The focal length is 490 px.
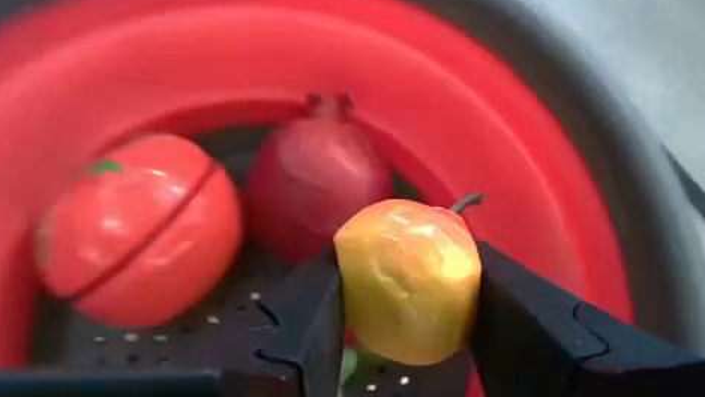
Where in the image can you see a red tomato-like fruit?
[135, 247]

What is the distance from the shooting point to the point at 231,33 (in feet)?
0.488

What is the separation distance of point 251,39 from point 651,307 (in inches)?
5.36

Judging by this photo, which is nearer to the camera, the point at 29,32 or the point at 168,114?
the point at 29,32

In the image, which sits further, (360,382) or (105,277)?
(360,382)

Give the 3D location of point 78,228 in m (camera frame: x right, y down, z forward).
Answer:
(-0.068, 0.007, 0.123)

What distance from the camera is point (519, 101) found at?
0.143m

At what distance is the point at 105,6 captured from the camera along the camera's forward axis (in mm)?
132

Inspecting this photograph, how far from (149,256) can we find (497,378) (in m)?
0.089

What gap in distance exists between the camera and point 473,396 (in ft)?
0.487

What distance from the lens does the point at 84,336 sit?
0.154 meters

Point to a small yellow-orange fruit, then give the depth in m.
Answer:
(405, 277), 0.088 m

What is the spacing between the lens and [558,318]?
0.226 ft

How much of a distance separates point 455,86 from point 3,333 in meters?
0.145

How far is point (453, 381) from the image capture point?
6.11 inches

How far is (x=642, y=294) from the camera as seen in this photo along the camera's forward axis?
0.406 ft

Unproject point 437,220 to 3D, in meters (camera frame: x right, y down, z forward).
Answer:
(0.016, 0.004, 0.093)

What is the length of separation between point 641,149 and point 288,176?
0.312 ft

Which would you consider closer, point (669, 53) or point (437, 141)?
point (437, 141)
